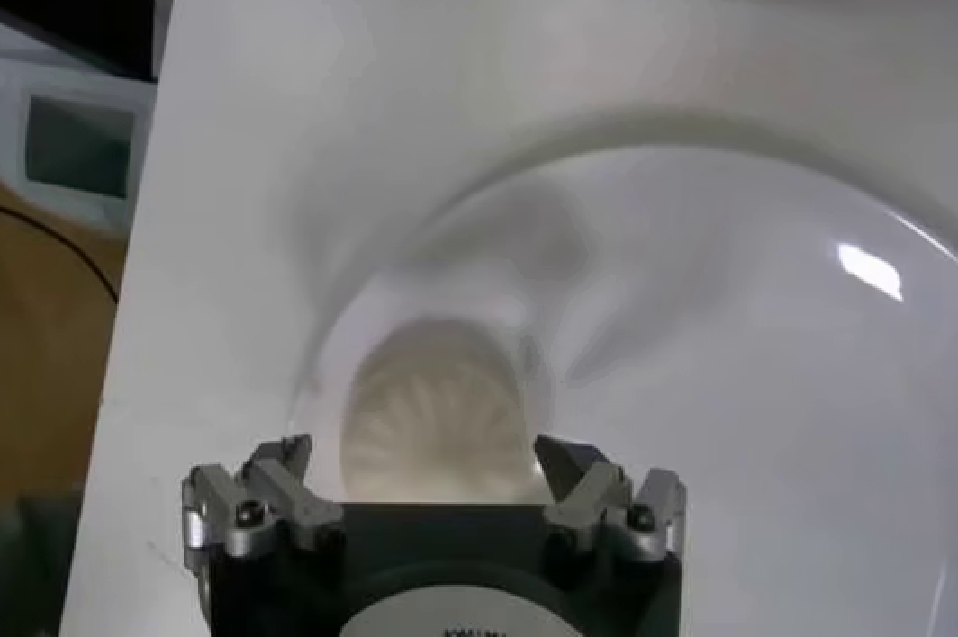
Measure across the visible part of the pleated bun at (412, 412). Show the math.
Physical size ≈ 7.5 cm
Edges: (344, 412), (524, 412)
Apparent size = 524 − 344 = 180 px
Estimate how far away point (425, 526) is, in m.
0.154
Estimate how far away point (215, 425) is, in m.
0.284
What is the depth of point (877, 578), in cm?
24.2
